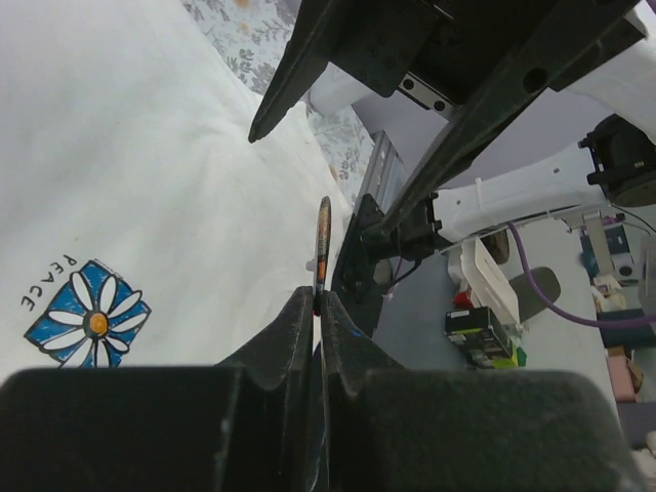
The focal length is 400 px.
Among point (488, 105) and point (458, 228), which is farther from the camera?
point (458, 228)

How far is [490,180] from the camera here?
0.523 metres

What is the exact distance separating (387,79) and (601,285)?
2.805 meters

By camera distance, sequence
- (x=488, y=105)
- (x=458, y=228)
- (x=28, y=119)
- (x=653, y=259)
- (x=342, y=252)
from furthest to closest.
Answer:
(x=653, y=259), (x=342, y=252), (x=458, y=228), (x=28, y=119), (x=488, y=105)

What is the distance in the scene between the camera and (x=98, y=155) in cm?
34.1

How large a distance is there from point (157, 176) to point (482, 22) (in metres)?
0.310

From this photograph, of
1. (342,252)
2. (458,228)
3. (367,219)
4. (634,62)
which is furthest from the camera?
(367,219)

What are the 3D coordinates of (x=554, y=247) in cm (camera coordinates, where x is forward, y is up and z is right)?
(266.0, 1.4, 156.2)

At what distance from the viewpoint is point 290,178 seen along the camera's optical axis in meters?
0.537

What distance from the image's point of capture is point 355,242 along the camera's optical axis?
0.631 m

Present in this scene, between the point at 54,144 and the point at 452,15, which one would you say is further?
the point at 54,144

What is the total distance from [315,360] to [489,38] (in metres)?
0.160

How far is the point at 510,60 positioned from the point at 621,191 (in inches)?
14.36

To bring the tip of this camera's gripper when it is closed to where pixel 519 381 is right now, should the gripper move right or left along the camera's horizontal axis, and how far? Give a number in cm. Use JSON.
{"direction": "right", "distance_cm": 1.8}

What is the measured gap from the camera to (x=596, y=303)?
2.406 metres

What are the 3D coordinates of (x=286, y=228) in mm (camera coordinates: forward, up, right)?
(516, 28, -43)

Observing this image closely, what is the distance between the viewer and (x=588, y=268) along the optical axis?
250.9 cm

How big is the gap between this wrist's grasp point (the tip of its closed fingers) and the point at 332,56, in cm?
13.3

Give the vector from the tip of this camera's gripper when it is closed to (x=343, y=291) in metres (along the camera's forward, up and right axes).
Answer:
(0.436, -0.043, 0.036)

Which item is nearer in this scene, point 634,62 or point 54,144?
point 634,62

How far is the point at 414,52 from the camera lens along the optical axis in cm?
19.2

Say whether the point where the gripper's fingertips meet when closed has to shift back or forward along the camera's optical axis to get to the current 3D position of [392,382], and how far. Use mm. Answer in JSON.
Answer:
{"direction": "back", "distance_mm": 116}

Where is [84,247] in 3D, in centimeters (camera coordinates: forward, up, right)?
(31.4, 0.2, -18.6)

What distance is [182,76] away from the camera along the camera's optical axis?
435 mm

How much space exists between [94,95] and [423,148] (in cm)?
65.6

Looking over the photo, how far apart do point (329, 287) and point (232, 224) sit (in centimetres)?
17.9

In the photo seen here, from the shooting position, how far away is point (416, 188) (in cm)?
16.5
